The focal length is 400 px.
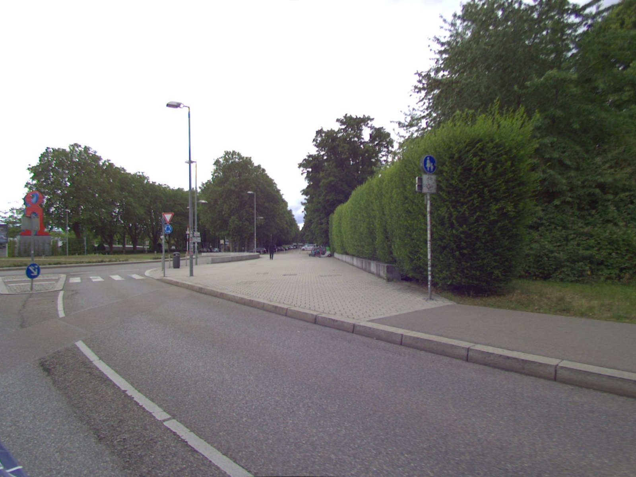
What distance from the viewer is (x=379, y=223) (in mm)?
14775

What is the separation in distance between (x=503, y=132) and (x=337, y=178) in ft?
104

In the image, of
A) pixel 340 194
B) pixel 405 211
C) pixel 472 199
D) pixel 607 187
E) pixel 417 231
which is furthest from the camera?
pixel 340 194

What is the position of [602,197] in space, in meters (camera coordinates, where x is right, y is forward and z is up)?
(10.07, 14.67, 1.42)

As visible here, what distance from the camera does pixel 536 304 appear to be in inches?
307

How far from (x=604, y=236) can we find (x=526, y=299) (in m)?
6.06

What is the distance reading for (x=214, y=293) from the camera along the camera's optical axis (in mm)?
11357

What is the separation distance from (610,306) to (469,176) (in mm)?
3493

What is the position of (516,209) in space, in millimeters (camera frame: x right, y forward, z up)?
(4343, 8959, 619)

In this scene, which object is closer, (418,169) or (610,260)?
(418,169)

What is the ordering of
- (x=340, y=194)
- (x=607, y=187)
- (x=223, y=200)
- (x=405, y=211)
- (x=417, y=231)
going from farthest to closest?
(x=223, y=200) → (x=340, y=194) → (x=607, y=187) → (x=405, y=211) → (x=417, y=231)

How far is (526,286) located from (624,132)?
11.3m

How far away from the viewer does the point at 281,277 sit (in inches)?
576

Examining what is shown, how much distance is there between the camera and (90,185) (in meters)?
76.1

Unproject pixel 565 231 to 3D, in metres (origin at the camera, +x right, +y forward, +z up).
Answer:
(7.59, 12.60, 0.20)

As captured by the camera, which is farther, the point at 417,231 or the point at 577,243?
the point at 577,243

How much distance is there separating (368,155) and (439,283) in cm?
2991

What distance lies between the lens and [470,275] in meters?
9.08

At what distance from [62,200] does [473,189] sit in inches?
3319

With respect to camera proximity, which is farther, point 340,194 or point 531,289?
point 340,194

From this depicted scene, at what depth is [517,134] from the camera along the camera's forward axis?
877cm

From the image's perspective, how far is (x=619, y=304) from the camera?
7454 mm

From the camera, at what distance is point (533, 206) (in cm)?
894
